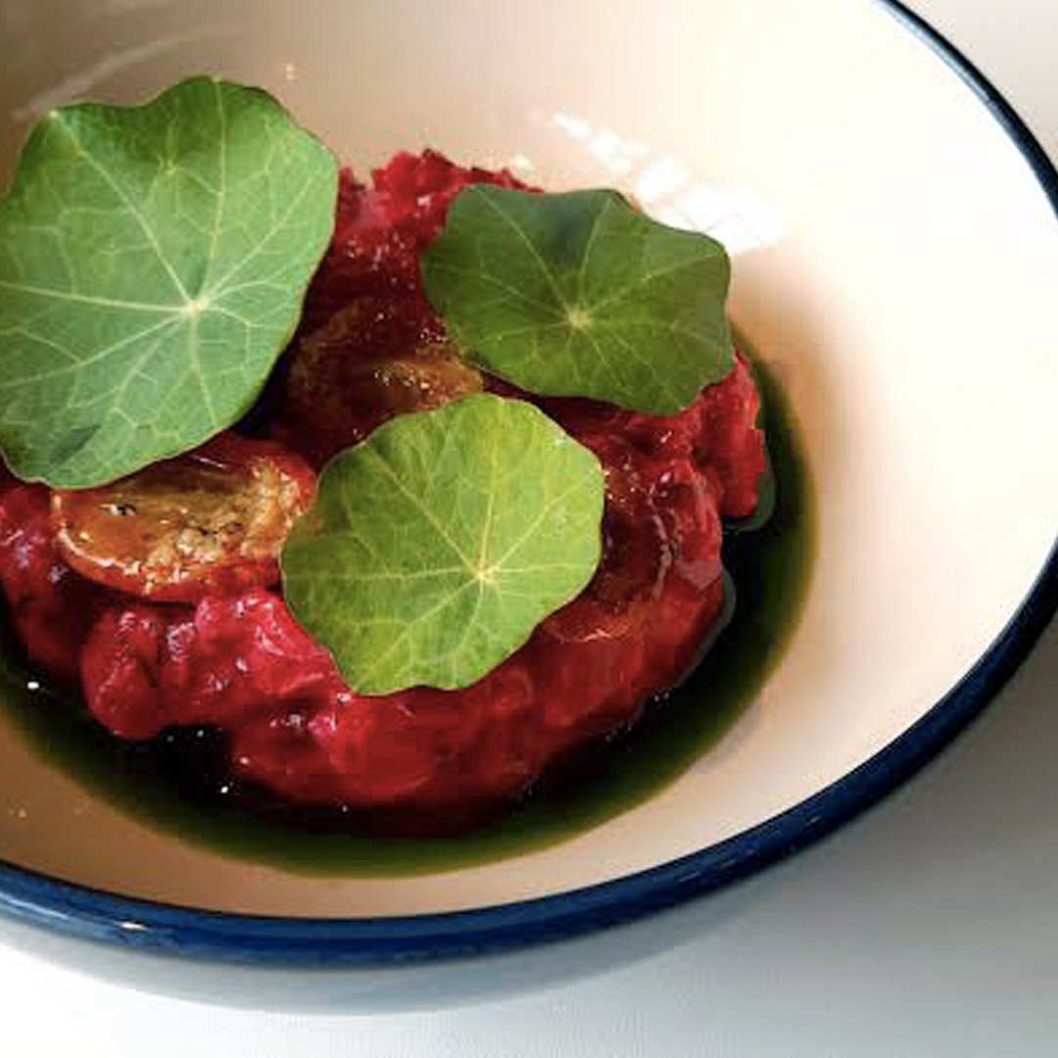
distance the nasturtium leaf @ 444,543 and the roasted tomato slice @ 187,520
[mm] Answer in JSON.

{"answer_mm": 35}

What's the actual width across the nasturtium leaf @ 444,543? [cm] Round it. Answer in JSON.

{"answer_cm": 4}

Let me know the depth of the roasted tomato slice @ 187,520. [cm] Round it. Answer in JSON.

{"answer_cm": 34}

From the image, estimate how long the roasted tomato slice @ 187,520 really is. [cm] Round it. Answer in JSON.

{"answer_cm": 3}

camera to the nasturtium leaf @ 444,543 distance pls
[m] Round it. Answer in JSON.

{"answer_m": 0.33}

